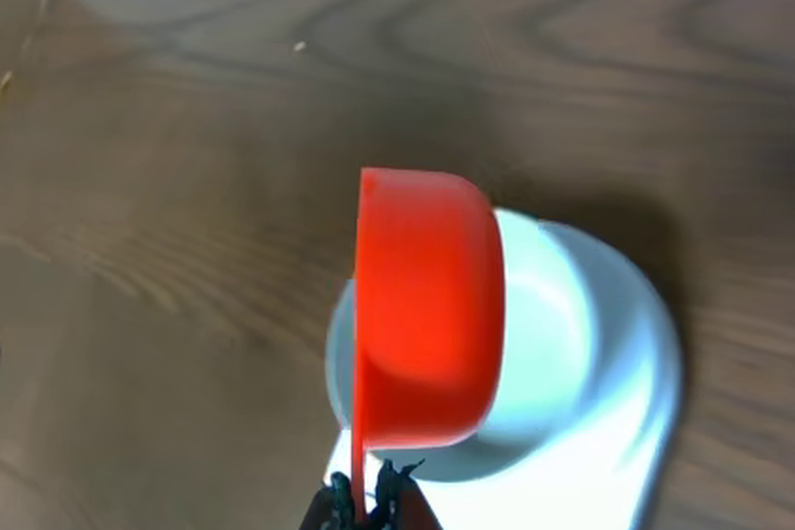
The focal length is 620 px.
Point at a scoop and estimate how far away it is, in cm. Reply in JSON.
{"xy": [429, 251], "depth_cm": 9.3}
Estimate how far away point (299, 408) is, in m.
0.392
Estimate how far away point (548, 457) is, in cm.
26.2
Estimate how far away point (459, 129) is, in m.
0.387
